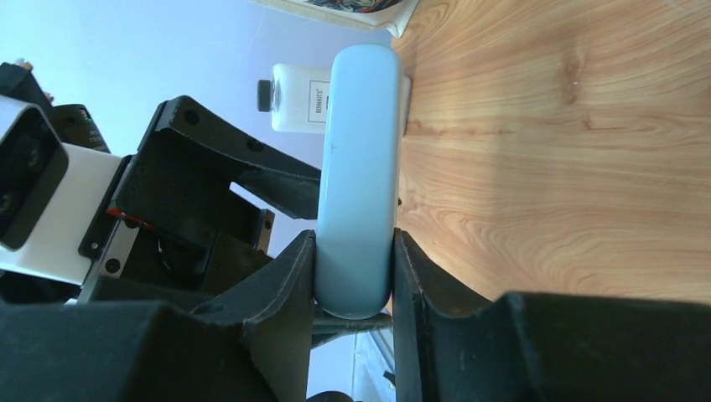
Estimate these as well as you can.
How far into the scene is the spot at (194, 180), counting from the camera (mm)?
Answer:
178
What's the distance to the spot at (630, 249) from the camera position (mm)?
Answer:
178
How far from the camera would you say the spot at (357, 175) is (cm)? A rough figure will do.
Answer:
13
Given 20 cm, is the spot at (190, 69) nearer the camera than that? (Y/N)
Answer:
N.
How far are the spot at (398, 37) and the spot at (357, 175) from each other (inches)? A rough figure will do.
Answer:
16
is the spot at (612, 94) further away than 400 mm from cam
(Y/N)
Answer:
N.
